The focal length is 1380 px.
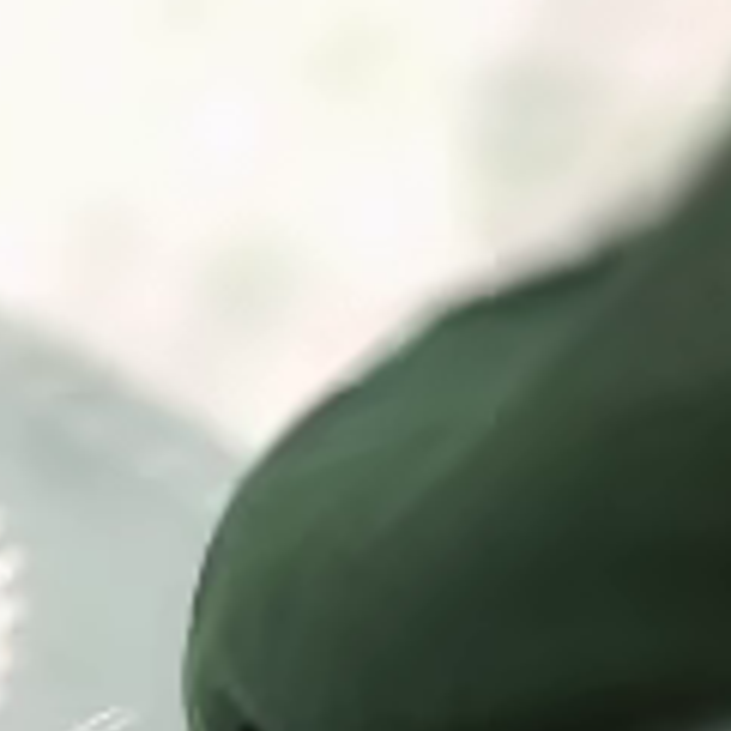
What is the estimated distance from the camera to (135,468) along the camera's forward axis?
1.798 ft

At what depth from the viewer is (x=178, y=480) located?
0.537m

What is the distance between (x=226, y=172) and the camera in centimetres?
53.8

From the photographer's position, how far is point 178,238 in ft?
1.797

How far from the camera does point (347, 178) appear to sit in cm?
51.2

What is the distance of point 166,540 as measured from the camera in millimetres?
537

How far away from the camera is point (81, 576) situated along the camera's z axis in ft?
1.829

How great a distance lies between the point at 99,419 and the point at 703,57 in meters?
0.268

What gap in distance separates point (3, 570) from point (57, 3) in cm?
24.0

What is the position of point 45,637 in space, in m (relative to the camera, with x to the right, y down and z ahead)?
(-0.133, 0.113, 0.563)

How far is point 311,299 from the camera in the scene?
51.6 cm

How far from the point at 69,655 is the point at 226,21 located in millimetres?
260

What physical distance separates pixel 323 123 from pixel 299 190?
0.084 ft

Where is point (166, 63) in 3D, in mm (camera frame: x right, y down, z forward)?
(-79, -119, 556)

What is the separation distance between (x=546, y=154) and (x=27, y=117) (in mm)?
238

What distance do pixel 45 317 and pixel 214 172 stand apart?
100 mm

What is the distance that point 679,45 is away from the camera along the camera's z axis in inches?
17.81

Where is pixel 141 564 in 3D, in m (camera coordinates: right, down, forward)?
(-0.089, 0.079, 0.542)
